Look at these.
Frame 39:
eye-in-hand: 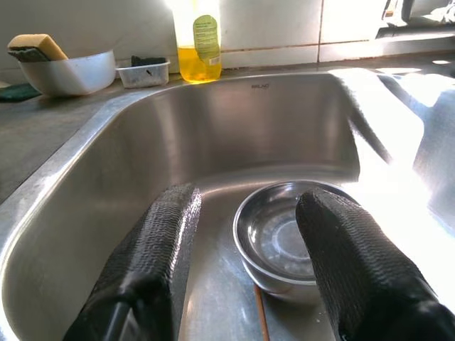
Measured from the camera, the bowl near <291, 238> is 36.7 cm away.
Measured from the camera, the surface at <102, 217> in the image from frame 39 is 27.3 cm away.
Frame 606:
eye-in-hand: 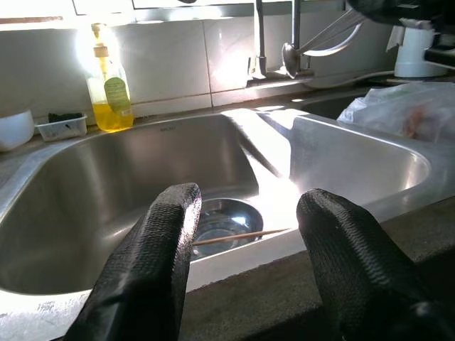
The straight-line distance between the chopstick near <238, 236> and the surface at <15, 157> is 37.1 cm.
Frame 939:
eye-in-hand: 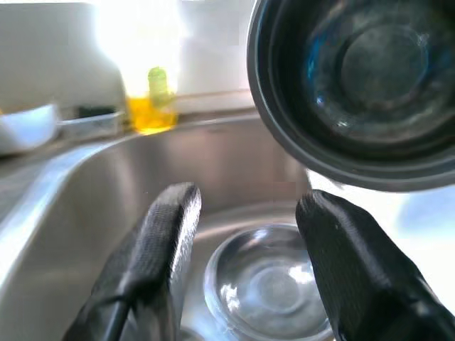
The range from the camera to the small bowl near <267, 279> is 36.4 cm.
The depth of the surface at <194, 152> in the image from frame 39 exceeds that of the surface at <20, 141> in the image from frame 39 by 18.5 cm.
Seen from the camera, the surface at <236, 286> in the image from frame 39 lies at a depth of 35.4 cm.
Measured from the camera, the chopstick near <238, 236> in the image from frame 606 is 46.8 cm away.
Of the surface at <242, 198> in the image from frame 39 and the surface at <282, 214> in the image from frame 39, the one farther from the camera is the surface at <242, 198> in the image from frame 39.
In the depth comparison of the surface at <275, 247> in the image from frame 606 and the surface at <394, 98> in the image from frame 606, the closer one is the surface at <275, 247> in the image from frame 606.
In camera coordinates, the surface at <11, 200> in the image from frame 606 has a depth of 30.6 cm.
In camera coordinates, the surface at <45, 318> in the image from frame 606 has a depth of 15.4 cm.
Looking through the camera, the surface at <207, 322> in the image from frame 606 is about 14.4 cm away.
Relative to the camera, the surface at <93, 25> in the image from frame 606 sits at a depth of 50.4 cm.
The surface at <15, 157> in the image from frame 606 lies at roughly 44.8 cm from the camera.
